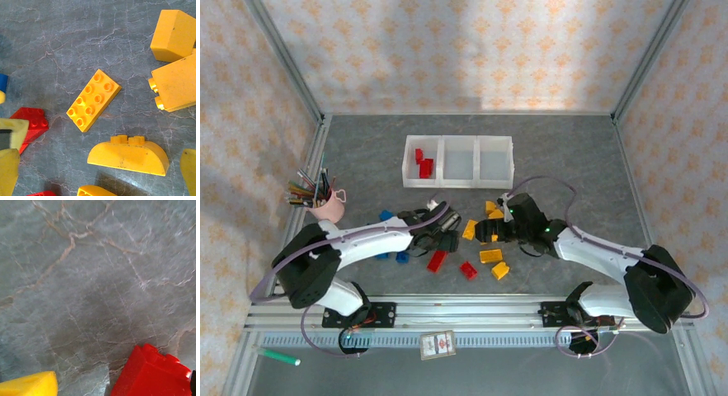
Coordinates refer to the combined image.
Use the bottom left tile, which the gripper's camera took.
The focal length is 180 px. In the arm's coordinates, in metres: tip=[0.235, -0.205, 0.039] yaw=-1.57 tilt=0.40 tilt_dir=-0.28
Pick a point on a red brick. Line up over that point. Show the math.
Red brick: at (152, 388)
Spot straight below the gripper: (116, 361)
Error right in the picture ~ 0.016 m
Error up in the picture ~ -0.006 m
Picture right, in the arm's axes = (cos(yaw), sin(yaw)) = (cos(-1.57), sin(-1.57)) = (0.001, -1.000)
Picture up, in the arm's axes = (-sin(yaw), cos(yaw)) = (1.000, 0.001)
Move = error right * picture right + error up * picture up = 0.016 * (0.001, -1.000) + (-0.006) * (1.000, 0.001) = (-0.006, -0.016) m
Target = tip + move = (0.235, -0.205) + (-0.006, -0.016) = (0.229, -0.221) m
Distance to move = sqrt((-0.006)**2 + (-0.016)**2) = 0.017 m
Lined up to begin with (within 0.02 m)? 0.017 < 0.02, so yes
